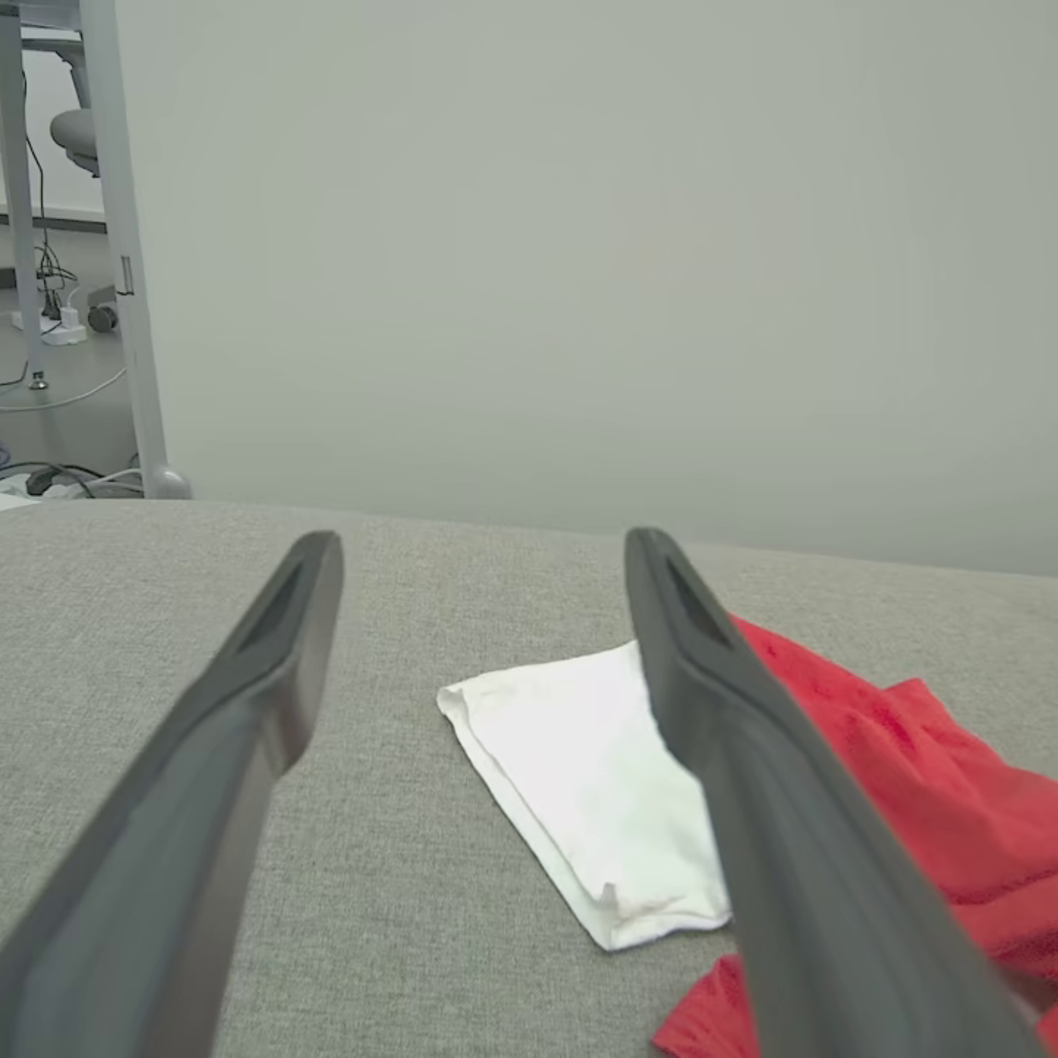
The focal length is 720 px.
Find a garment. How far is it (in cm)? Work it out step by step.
Location: (595, 791)
Edge pixels: (532, 666), (656, 937)
Size in the image = sqrt((656 - 532)^2 + (937 - 666)^2) = 298 px
True size ≈ 12.2 cm
Depth = focal length * true size / size in the image = 720 * 12.2 / 298 = 29.5 cm
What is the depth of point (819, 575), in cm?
44.8
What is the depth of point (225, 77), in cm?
54.8
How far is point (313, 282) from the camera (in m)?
0.625
